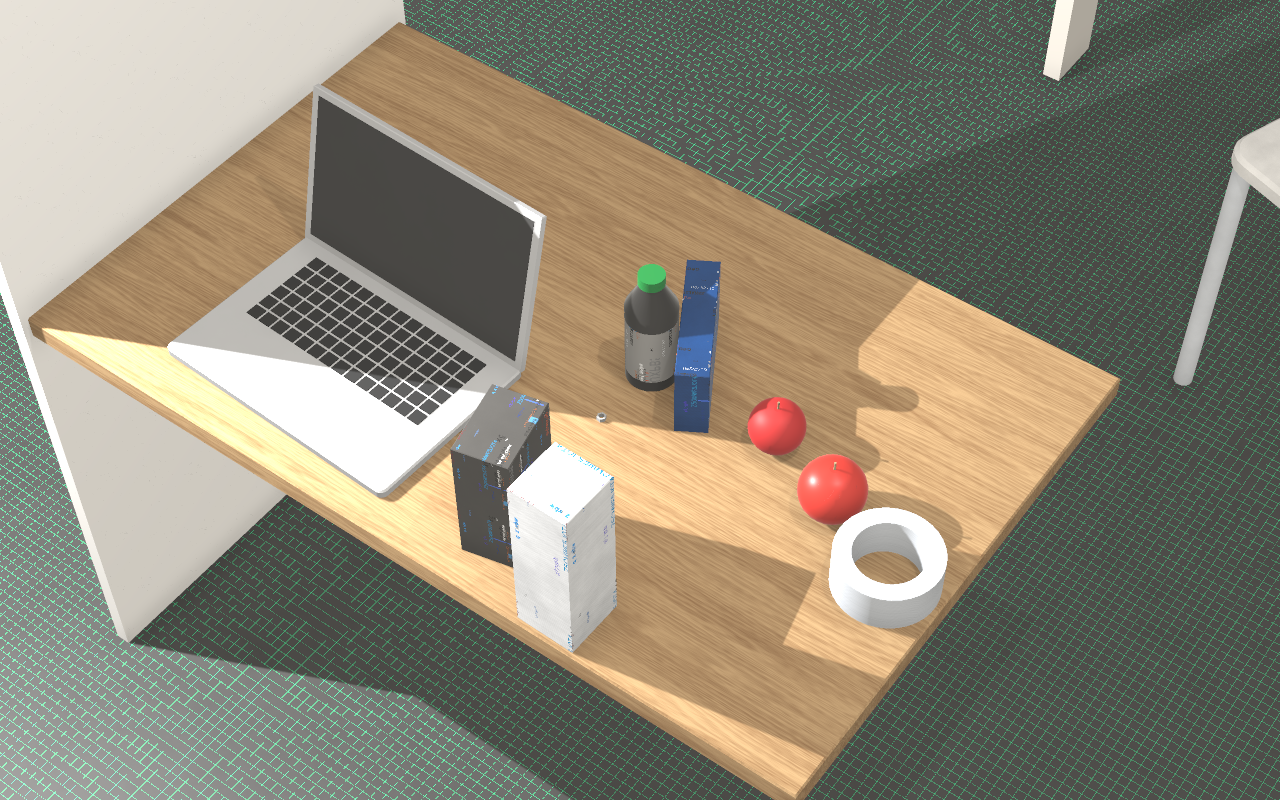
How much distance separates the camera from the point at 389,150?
2288 millimetres

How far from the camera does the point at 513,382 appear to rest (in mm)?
2309

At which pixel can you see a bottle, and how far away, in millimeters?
[651,331], 2231 millimeters

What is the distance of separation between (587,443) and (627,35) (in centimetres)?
158.4

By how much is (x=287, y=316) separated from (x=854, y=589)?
72.9 cm

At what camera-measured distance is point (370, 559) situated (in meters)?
2.951

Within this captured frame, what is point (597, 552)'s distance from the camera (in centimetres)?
201.4

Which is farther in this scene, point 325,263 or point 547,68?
point 547,68

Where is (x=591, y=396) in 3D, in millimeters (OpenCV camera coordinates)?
(-53, -4, 2301)

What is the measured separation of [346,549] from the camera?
2.962m

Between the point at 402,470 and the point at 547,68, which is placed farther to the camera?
the point at 547,68

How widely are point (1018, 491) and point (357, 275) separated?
2.570 ft

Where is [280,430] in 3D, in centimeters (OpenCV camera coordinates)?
(-38.7, 3.3, 226.9)

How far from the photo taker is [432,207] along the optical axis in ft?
7.491

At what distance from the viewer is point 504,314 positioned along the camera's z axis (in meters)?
2.285

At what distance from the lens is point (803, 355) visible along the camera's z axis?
233.9 cm

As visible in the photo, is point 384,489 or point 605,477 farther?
point 384,489

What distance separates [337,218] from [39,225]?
327mm
